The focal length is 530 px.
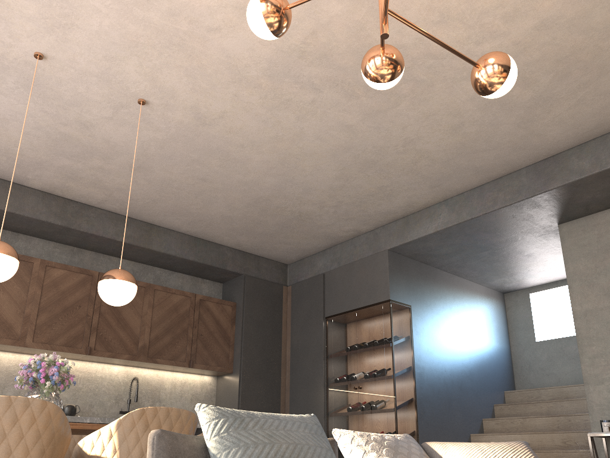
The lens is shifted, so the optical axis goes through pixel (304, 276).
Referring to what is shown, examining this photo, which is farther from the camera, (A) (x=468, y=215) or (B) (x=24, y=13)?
(A) (x=468, y=215)

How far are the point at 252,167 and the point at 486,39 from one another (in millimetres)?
2208

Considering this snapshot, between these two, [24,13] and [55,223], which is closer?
[24,13]

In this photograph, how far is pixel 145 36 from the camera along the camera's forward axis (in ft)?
10.6

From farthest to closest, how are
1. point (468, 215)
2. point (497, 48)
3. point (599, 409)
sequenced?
point (468, 215), point (599, 409), point (497, 48)

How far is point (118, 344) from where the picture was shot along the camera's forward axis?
17.7 feet

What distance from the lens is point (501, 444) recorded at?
2441 mm

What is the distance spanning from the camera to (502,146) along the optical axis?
14.2 feet

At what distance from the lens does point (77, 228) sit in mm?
5265

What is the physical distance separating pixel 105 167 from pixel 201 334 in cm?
221

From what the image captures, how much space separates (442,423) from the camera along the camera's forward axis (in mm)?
5586

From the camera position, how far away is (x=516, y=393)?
21.1 feet

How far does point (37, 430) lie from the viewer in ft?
6.92

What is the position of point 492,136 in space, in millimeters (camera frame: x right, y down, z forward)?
(1501, -1124, 4215)

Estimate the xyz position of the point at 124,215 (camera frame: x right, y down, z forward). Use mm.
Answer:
(-1937, -660, 5636)

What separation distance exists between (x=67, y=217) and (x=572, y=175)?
4.65 metres

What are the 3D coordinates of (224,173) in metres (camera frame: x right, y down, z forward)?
(-0.73, -0.94, 4.78)

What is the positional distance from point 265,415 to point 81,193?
163 inches

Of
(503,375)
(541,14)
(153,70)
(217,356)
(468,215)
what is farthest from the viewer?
(503,375)

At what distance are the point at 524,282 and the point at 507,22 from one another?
168 inches

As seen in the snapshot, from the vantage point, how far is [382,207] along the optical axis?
17.7 ft

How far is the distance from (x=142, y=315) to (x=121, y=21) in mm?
3234

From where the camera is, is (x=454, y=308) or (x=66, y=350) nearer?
(x=66, y=350)
